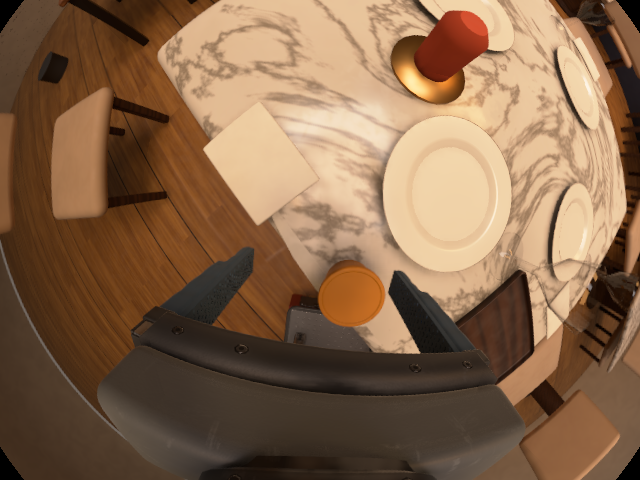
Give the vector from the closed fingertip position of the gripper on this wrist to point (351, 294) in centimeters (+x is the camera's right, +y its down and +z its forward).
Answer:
(4.0, 4.6, 10.1)

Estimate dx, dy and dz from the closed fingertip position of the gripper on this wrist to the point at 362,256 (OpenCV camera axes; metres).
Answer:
(0.065, -0.003, 0.154)

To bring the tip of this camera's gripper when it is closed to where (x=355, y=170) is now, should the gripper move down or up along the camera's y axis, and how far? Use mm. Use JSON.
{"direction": "up", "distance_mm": 133}

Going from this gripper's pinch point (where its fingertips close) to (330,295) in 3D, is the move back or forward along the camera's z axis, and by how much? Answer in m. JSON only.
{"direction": "forward", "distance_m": 0.102}

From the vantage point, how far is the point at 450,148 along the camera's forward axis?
31.0 centimetres

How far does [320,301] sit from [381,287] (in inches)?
3.39

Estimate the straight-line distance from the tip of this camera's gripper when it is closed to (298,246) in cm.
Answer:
15.8

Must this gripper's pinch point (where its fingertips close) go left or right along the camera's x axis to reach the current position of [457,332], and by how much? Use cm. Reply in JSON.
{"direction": "right", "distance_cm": 7.5}

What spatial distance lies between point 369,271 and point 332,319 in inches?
3.48

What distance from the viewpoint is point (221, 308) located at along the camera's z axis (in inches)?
5.25

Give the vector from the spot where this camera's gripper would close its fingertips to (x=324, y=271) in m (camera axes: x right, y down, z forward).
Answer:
(0.004, 0.022, 0.161)

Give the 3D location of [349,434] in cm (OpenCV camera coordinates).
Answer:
(0.7, 4.5, 4.0)

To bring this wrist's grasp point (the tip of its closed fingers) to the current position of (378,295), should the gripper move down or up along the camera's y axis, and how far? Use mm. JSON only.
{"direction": "down", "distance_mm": 49}

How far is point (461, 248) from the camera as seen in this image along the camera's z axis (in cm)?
34.0

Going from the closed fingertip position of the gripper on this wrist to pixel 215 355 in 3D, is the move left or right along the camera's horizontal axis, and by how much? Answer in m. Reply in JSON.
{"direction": "left", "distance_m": 0.035}

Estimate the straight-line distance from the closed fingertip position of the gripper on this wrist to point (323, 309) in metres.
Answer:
0.126

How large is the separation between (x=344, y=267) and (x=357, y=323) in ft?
0.293

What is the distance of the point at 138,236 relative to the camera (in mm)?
1142

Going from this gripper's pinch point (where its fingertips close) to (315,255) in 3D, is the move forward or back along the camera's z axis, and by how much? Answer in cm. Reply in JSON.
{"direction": "forward", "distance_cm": 15.5}

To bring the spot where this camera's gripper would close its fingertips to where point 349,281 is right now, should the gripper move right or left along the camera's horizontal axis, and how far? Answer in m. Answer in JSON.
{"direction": "right", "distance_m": 0.037}
